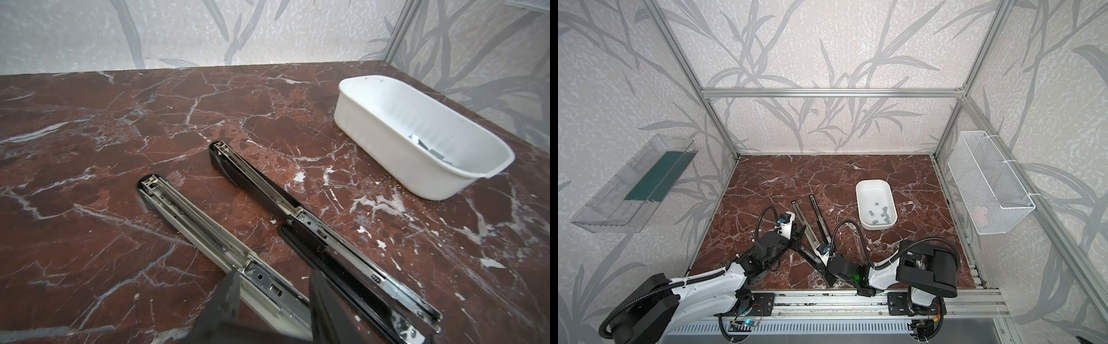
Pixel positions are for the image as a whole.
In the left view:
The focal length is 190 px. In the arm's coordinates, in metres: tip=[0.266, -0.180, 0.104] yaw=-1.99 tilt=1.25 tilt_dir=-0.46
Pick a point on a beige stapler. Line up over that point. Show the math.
Beige stapler: pixel (191, 219)
Where the gripper would land: (258, 323)
Gap right in the picture ≈ -0.070 m
Gap up in the picture ≈ 0.069 m
Picture right, in the arm's axes = (cos(yaw), sin(yaw)) = (cos(-1.99), sin(-1.99)) = (-0.407, -0.913)
Picture up, in the arm's axes = (-sin(yaw), cos(yaw)) = (0.913, -0.407)
Move = gap right × picture right + gap up × picture up = -0.070 × (-0.407, -0.913) + 0.069 × (0.913, -0.407) = (0.091, 0.036) m
New position = tip + move = (0.266, -0.180) + (0.091, 0.036) = (0.357, -0.144) m
Length of the move = √(0.091² + 0.036²) = 0.098 m
Lined up already (within 0.02 m)? 0.098 ≥ 0.02, so no
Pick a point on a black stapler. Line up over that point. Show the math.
Black stapler: pixel (259, 184)
Where the gripper would land: (258, 323)
Gap right in the picture ≈ -0.007 m
Gap up in the picture ≈ 0.117 m
Picture right, in the arm's axes = (cos(yaw), sin(yaw)) = (cos(-1.99), sin(-1.99)) = (-0.407, -0.913)
Picture up, in the arm's axes = (-sin(yaw), cos(yaw)) = (0.913, -0.407)
Move = gap right × picture right + gap up × picture up = -0.007 × (-0.407, -0.913) + 0.117 × (0.913, -0.407) = (0.110, -0.041) m
New position = tip + move = (0.266, -0.180) + (0.110, -0.041) = (0.376, -0.221) m
Length of the move = √(0.110² + (-0.041)²) = 0.117 m
Lined up already (within 0.02 m)? 0.117 ≥ 0.02, so no
